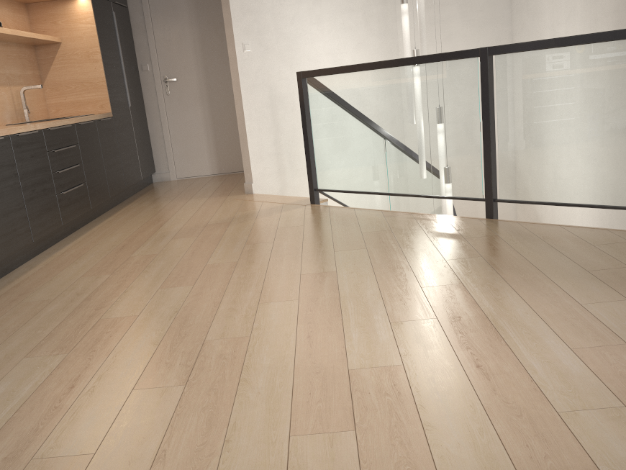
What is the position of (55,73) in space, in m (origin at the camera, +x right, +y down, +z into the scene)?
(-2.39, -1.50, 5.90)

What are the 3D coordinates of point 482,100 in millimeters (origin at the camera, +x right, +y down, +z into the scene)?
(987, -783, 3755)

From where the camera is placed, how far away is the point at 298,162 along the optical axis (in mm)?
6131

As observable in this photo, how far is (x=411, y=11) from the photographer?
273 inches

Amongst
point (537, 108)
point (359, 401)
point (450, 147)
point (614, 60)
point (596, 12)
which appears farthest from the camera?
point (596, 12)

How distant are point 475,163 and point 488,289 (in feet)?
4.65

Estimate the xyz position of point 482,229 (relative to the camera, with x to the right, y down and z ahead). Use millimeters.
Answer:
(967, -28, 3661)

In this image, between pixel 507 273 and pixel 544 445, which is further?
pixel 507 273

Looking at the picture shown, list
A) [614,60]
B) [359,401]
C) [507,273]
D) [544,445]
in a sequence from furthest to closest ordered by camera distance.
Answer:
[614,60] > [507,273] > [359,401] > [544,445]

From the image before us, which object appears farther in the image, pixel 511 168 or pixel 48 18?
pixel 48 18

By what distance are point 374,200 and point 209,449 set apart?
3986 mm

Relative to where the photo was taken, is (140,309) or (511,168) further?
(511,168)

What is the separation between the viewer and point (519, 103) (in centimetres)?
362

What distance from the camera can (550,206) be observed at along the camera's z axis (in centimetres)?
630

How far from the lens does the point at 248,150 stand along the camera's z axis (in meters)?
5.70

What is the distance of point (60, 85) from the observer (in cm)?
592

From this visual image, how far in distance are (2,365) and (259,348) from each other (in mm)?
1008

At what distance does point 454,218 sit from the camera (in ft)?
13.2

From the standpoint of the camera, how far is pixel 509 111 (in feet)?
12.1

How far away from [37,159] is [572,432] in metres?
3.82

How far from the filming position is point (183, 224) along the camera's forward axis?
4734mm

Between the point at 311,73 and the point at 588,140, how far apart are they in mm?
2050

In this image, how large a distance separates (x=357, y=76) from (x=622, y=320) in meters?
2.68
